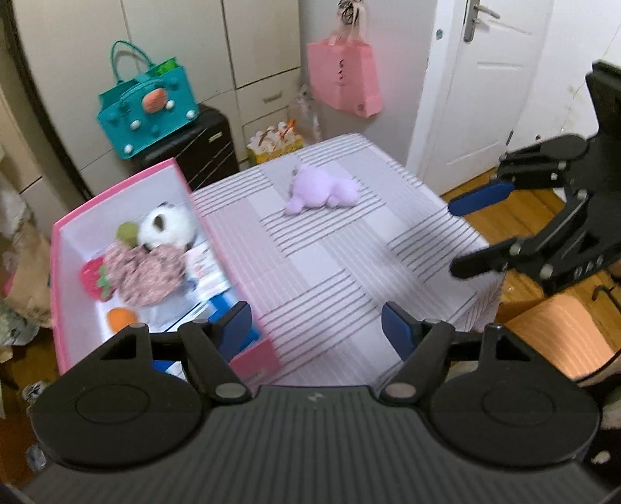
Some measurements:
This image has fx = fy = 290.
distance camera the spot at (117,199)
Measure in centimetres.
That's 33.0 centimetres.
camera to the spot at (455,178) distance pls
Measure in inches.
It's about 52.3 inches away.
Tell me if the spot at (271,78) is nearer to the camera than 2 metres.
yep
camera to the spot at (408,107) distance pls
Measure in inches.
Looks like 33.6 inches.
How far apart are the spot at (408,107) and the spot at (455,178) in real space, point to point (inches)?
Roughly 25.2 inches in a straight line.
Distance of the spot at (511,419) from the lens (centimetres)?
It's 4.2 centimetres away.
